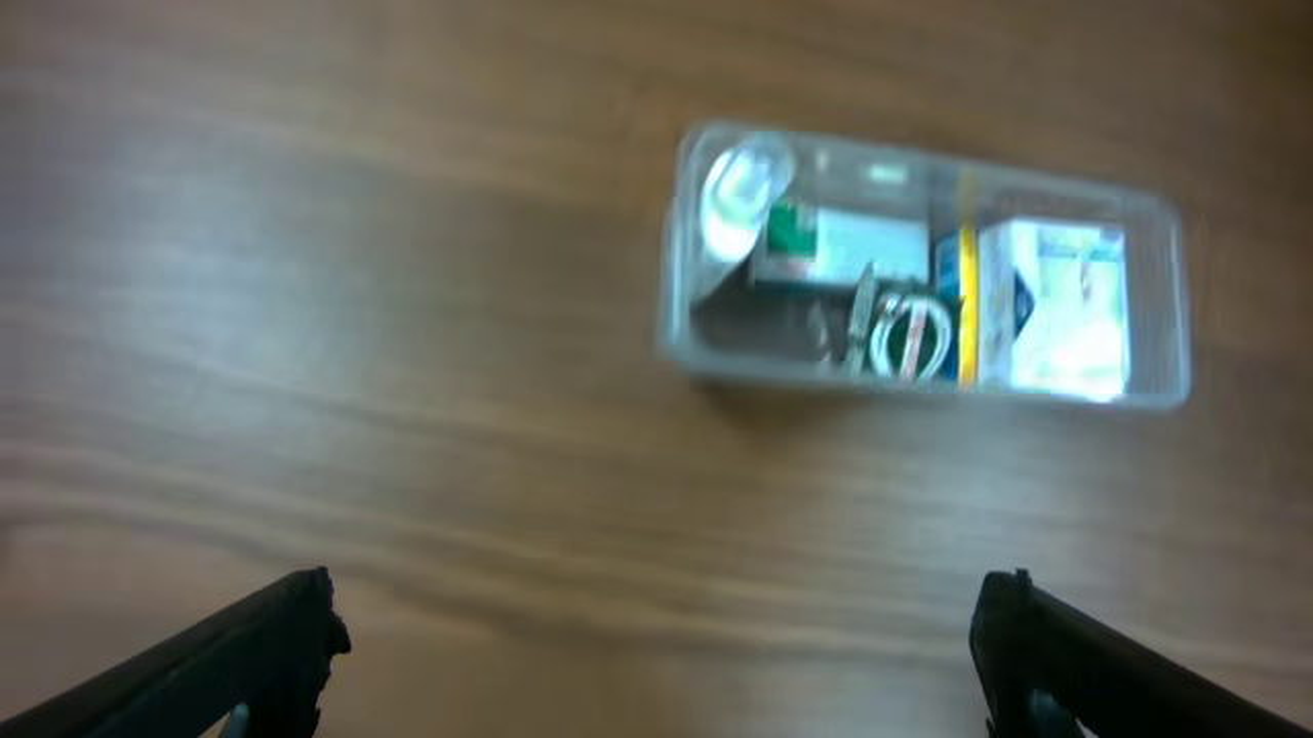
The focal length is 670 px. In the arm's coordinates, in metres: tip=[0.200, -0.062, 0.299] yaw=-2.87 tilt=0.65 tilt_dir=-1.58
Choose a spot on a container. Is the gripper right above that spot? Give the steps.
Container: pixel (895, 232)
Spot straight below the gripper: (547, 509)
Error right in the image ~ 0.219 m
Error up in the image ~ 0.181 m
Image right, in the arm's axes = (cos(yaw), sin(yaw)) = (cos(-2.87), sin(-2.87)) = (-0.963, -0.268)
Image up, in the arm's axes = (-sin(yaw), cos(yaw)) = (0.268, -0.963)
Move = error right * image right + error up * image up = 0.219 * (-0.963, -0.268) + 0.181 * (0.268, -0.963) = (-0.162, -0.233) m
New position = tip + move = (0.200, -0.062) + (-0.162, -0.233) = (0.038, -0.295) m
Length of the move = sqrt((-0.162)**2 + (-0.233)**2) = 0.284 m
Lined up (within 0.02 m)? 0.284 >= 0.02, so no
